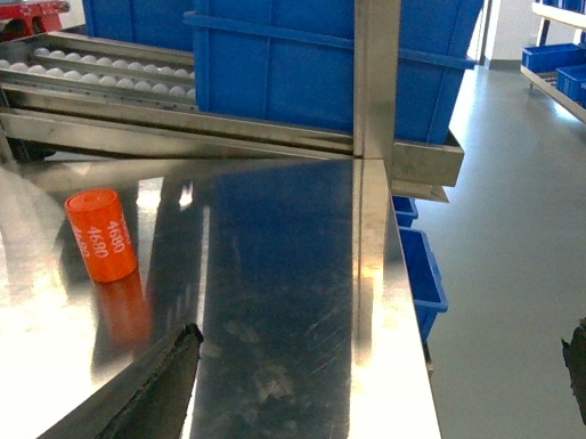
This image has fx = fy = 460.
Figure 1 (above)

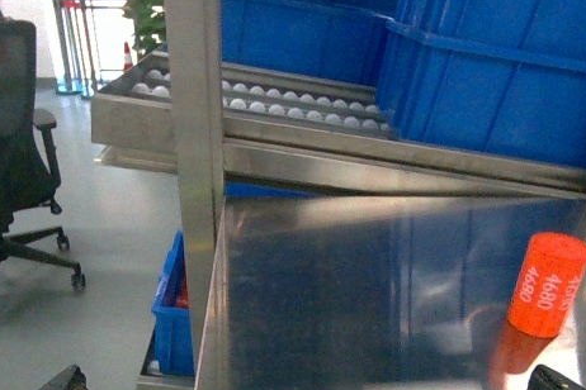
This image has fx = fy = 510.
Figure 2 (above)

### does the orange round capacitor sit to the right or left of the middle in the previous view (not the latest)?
Left.

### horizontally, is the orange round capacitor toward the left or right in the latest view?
Right.

